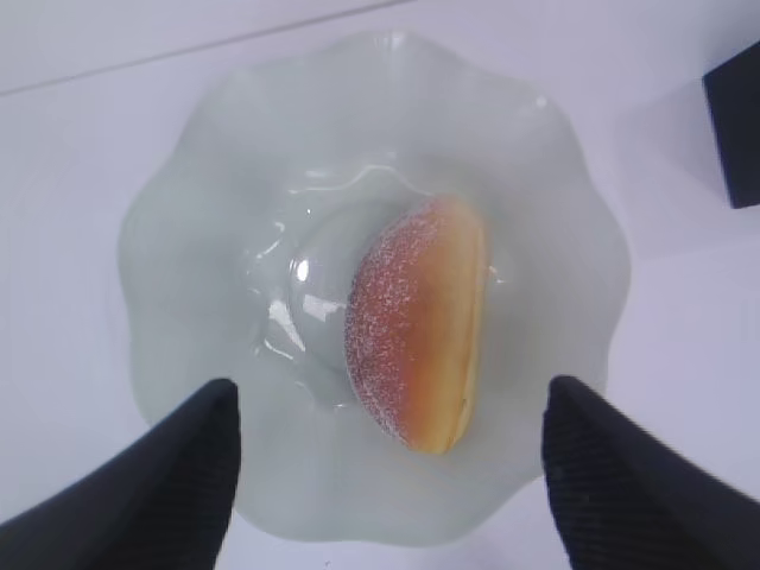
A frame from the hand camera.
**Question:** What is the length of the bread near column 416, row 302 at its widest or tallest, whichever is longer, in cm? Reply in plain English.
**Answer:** The longest side of the bread near column 416, row 302 is approximately 10.6 centimeters.

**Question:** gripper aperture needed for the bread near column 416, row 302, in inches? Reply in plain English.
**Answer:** The width of the bread near column 416, row 302 is 2.3 inches.

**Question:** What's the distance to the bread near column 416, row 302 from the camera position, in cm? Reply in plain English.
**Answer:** The depth of the bread near column 416, row 302 is 24.1 centimeters.

